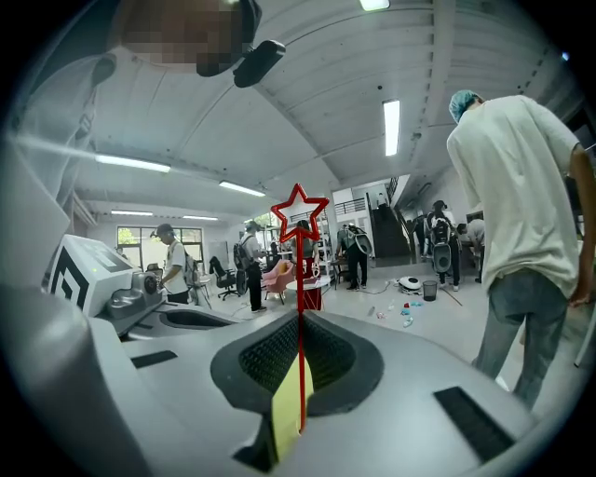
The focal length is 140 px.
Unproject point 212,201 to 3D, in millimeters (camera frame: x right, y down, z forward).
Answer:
(-2831, -1222, 4051)

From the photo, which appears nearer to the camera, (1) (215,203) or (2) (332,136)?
(2) (332,136)

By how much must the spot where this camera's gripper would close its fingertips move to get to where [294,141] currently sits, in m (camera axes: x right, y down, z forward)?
(-0.093, -1.844, 2.152)

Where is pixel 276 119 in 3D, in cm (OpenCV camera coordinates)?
(-36.5, -181.1, 173.5)

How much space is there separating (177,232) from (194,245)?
0.94 m

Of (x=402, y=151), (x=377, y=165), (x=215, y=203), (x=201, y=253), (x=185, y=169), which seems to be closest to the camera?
(x=185, y=169)

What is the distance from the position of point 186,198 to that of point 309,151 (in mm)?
3734

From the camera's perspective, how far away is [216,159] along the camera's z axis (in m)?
2.37

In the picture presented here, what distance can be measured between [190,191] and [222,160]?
5.131ft

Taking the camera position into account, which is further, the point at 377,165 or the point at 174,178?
the point at 377,165

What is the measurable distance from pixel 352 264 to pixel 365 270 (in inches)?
15.43

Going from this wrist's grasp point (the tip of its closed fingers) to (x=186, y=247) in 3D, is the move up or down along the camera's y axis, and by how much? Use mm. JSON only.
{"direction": "down", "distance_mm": 299}

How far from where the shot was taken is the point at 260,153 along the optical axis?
2.49 metres

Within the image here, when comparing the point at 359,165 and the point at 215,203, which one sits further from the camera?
the point at 215,203

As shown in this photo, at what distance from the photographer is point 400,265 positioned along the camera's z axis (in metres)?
3.38

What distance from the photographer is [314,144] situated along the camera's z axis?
2384 millimetres

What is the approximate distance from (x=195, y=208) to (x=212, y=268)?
92.69 inches

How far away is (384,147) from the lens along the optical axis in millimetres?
2566

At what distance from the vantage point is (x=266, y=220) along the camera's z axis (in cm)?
596.8

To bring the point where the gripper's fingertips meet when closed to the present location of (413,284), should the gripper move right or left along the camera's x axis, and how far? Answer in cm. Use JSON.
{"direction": "right", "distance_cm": 212.2}

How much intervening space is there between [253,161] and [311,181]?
182.9 cm

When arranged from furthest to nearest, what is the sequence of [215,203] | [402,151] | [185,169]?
[215,203] > [402,151] > [185,169]

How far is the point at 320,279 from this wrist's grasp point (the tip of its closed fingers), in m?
1.58

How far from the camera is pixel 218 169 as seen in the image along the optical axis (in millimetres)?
2681

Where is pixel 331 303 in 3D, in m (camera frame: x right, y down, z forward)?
(0.626, 1.262, 2.603)

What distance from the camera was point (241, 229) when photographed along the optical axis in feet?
21.48

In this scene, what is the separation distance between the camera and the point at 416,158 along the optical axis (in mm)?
2623
